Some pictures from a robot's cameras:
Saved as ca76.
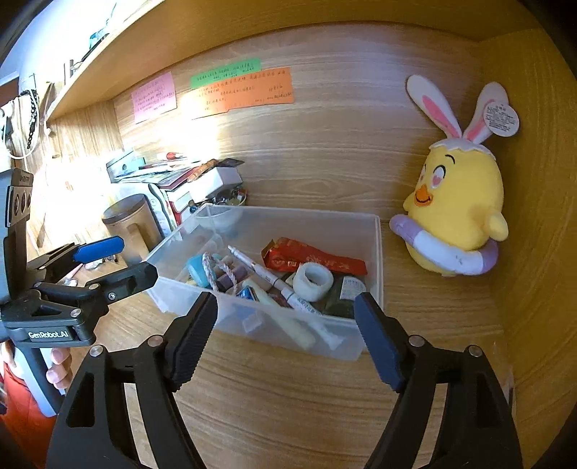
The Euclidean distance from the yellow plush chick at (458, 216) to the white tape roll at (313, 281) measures 17.7 cm.
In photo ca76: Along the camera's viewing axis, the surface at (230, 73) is 29.6 cm out.
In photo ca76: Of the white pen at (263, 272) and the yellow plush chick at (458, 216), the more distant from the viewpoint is the white pen.
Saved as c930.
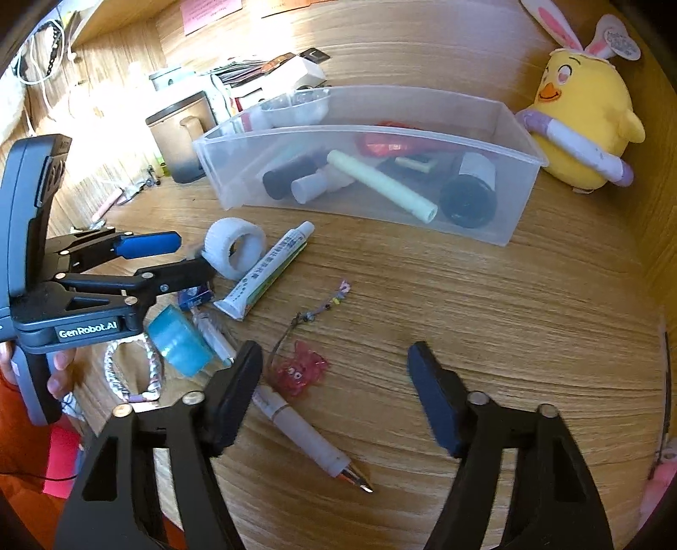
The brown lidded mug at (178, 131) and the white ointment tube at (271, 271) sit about 24.4 cm from each other.
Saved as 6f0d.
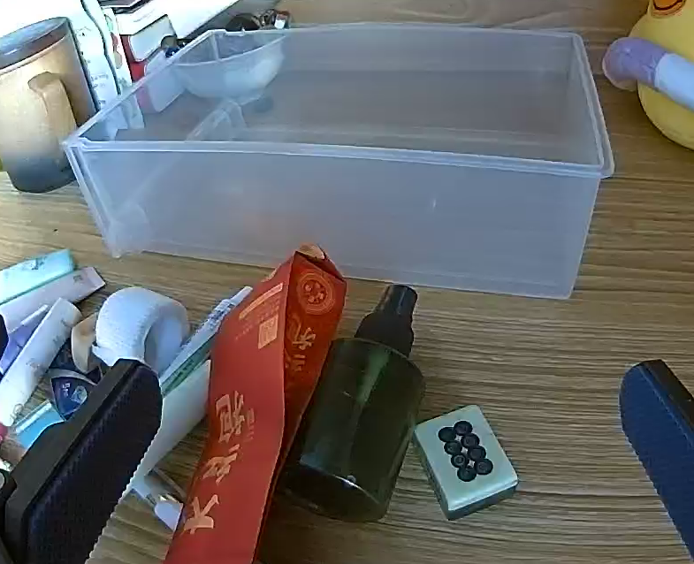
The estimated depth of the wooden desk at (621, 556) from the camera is 14.8 cm.
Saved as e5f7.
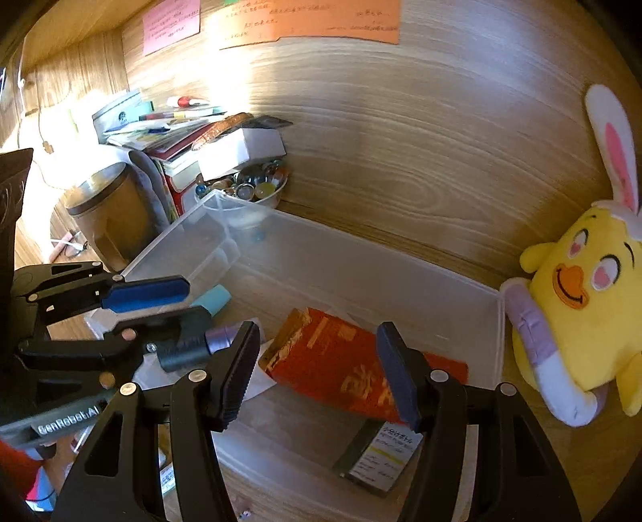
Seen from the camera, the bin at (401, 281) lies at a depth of 17.4 cm.
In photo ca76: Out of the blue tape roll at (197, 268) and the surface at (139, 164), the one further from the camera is the surface at (139, 164).
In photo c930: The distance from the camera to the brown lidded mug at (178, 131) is 23.9 cm.
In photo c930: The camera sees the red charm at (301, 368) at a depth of 12.7 cm.
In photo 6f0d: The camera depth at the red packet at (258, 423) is 16.5 cm.
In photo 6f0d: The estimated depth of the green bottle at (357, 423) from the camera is 16.2 cm.
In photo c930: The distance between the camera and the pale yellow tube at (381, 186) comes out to 16.3 cm.
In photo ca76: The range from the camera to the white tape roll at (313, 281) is 23.3 cm.
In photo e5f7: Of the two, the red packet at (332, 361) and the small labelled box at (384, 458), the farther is the red packet.
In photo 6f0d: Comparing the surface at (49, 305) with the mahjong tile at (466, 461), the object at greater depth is the surface at (49, 305).
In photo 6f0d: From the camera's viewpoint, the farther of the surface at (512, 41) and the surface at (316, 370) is the surface at (512, 41).
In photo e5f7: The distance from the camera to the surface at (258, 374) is 17.0 cm.
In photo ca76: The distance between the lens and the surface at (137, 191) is 32.3 cm.
